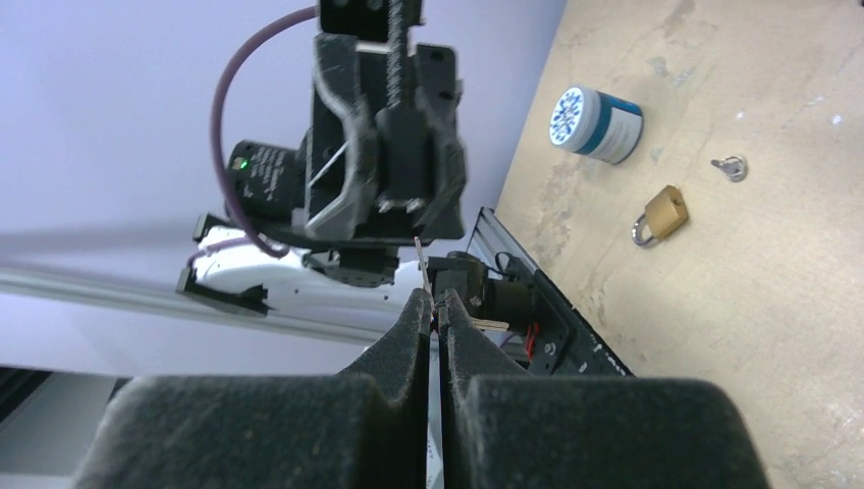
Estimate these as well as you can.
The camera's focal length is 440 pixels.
To center on the brass padlock at (664, 216), the arm must translate right.
Counting only the direction the gripper points, the brass padlock at (664, 216) is ahead of the jaw tips by 6.8 inches.
